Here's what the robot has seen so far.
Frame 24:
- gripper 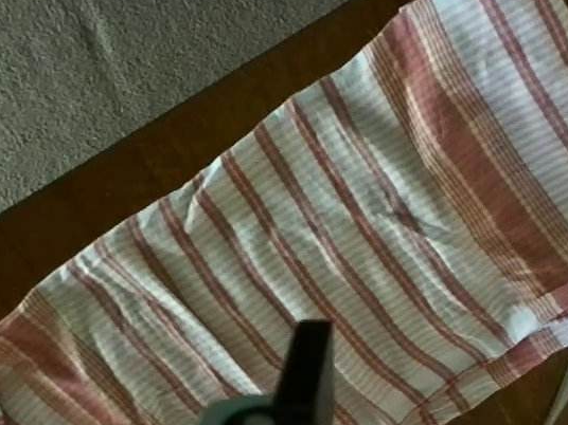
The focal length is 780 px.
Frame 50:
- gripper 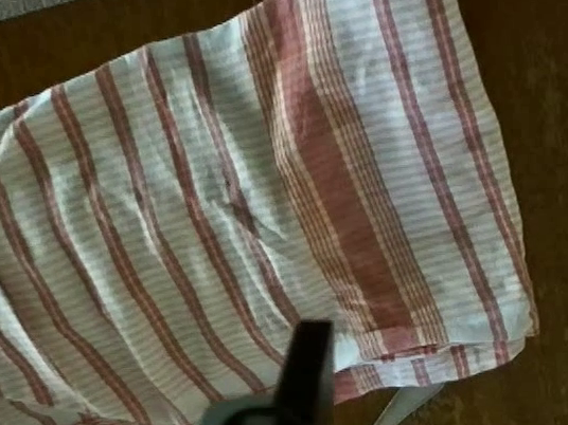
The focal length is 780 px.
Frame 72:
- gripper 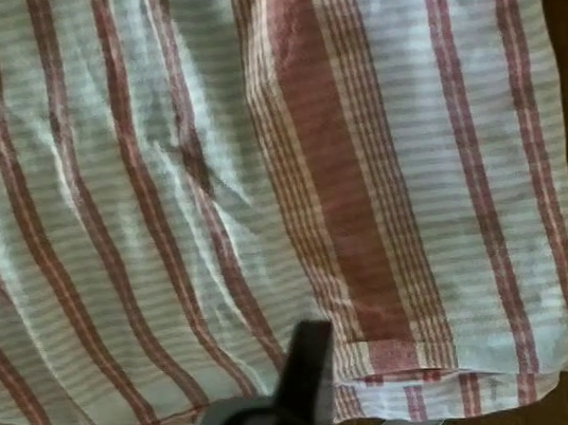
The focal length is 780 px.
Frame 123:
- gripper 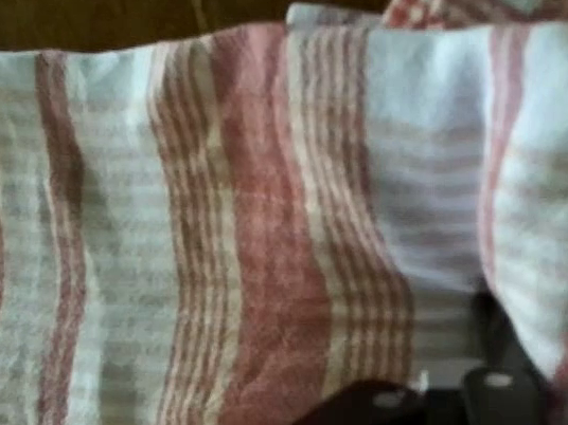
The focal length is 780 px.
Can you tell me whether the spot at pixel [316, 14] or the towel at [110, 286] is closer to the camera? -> The spot at pixel [316, 14] is closer.
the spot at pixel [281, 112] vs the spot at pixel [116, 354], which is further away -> The spot at pixel [116, 354] sits farther back.
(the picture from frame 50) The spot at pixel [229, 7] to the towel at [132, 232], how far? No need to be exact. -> Close to 6 inches.
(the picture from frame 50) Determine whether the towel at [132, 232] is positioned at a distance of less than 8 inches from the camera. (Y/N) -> N.
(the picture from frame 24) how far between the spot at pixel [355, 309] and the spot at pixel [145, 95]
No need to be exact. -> Best guess: 36 inches.
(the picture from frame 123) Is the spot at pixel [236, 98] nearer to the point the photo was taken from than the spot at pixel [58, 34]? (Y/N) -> Y.
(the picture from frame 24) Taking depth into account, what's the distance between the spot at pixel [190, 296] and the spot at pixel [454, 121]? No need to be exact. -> The distance is about 9 inches.
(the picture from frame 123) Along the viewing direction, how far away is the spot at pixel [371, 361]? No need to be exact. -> Somewhere near 7 inches.
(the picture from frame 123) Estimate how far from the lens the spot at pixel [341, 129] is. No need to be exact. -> Roughly 6 inches from the viewpoint.
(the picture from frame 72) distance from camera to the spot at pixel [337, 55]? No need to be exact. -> Somewhere near 13 inches.
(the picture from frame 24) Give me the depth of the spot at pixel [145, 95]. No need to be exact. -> I'd say 54 inches.
